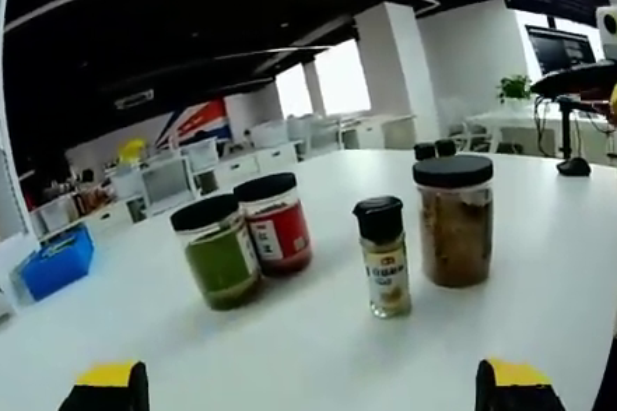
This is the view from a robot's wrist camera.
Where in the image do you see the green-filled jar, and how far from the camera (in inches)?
x=220, y=250, 12.4 inches
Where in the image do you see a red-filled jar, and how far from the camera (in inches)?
x=276, y=224, 14.2 inches
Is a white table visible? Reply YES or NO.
YES
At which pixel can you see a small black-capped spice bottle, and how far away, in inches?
x=385, y=256, 9.5 inches
